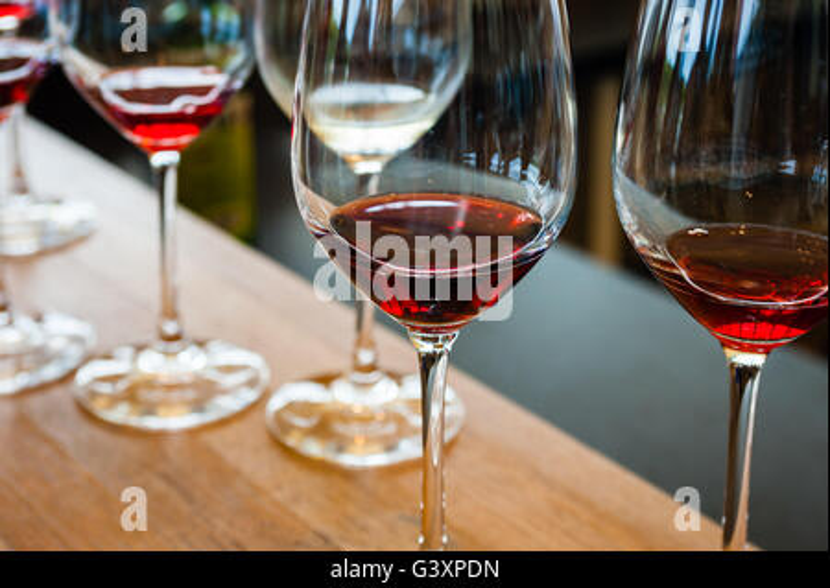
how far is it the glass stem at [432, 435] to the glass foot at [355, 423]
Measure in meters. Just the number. 0.156
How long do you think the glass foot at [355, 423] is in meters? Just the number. 0.075
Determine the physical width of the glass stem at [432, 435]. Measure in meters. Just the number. 0.007
